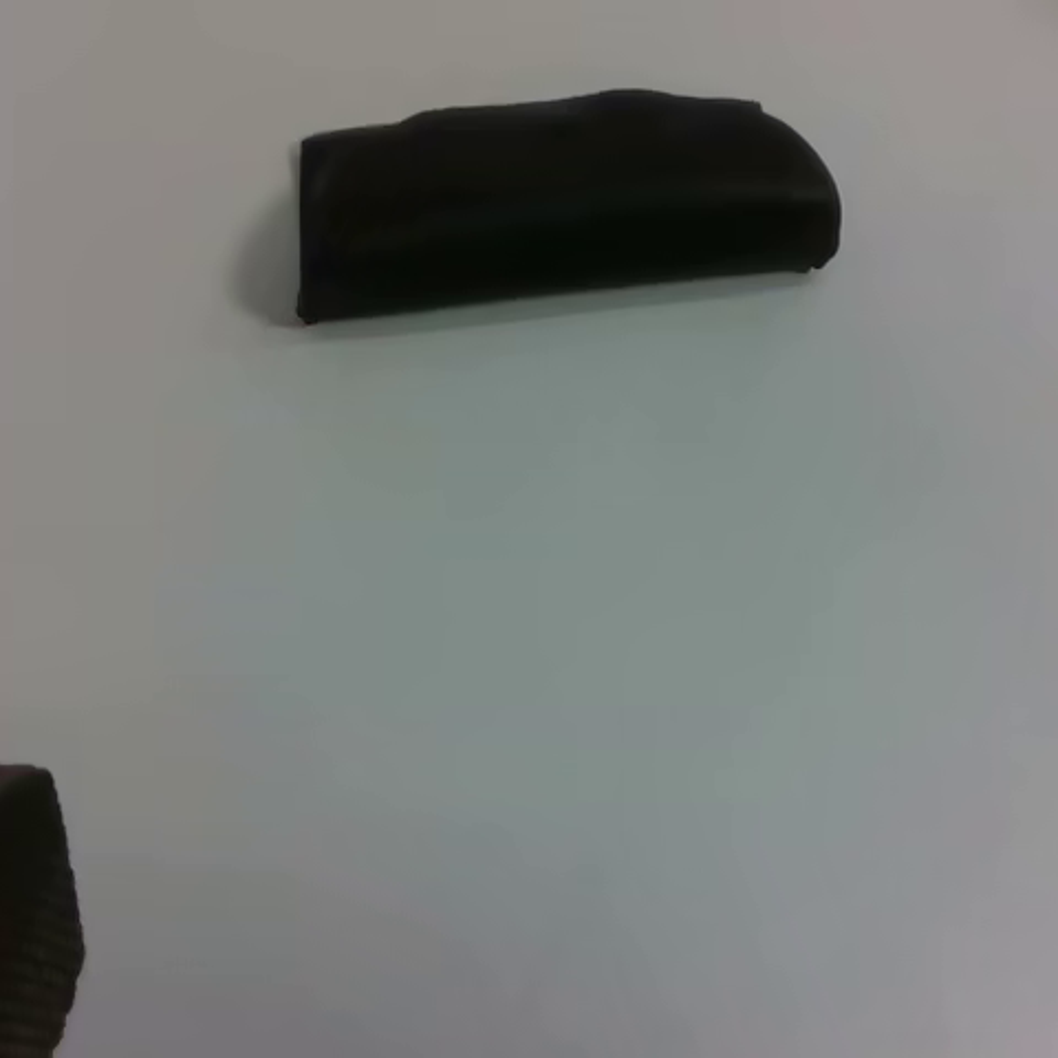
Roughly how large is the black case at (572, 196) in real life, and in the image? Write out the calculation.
Actual size: about 16.8 cm
Edge pixels: (300, 224), (826, 170)
Apparent size = sqrt((826 - 300)^2 + (224 - 170)^2) = 529 px
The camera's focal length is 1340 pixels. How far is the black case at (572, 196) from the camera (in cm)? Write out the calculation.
Depth = focal length * actual size / apparent size = 1340 * 16.8 / 529 = 42.6 cm
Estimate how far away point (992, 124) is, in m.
0.502
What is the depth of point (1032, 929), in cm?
38.7
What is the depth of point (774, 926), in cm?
37.8
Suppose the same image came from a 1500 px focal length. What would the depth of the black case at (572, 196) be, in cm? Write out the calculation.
Depth = focal length * actual size / apparent size = 1500 * 16.8 / 529 = 47.6 cm
